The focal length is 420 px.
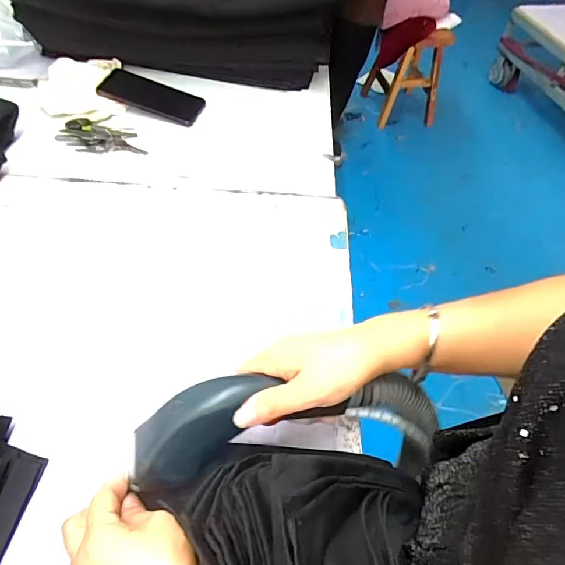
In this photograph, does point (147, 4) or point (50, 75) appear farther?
point (50, 75)

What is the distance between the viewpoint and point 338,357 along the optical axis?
0.333 metres

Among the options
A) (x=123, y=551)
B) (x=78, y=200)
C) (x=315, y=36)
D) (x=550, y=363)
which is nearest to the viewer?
(x=550, y=363)

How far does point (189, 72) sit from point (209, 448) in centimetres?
68.4

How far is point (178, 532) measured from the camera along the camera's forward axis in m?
0.297

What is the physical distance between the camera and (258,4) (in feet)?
2.131

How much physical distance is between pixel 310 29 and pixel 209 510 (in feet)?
2.296

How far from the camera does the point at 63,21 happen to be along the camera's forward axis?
0.702m

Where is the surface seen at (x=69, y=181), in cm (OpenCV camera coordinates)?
(-30.6, -14.5, 61.0)

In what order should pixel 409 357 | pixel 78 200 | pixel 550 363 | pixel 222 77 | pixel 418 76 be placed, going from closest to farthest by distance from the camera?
pixel 550 363 < pixel 409 357 < pixel 78 200 < pixel 222 77 < pixel 418 76

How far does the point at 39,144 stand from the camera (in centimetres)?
64.9

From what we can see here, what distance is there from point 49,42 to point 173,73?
8.50 inches

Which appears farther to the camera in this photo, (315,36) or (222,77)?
(222,77)

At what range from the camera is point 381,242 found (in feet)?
6.298

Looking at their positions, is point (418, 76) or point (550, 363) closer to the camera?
point (550, 363)

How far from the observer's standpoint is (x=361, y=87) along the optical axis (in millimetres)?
2393

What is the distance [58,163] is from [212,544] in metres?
0.578

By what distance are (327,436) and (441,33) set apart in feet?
7.346

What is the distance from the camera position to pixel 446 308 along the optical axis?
1.147 feet

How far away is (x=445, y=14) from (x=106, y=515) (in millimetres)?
2361

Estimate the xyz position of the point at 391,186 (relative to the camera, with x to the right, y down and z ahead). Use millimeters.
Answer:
(544, -480, 2123)

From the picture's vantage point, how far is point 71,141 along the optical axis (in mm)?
651

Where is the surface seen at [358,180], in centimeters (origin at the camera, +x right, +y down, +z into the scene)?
(36.8, -49.5, 205.2)
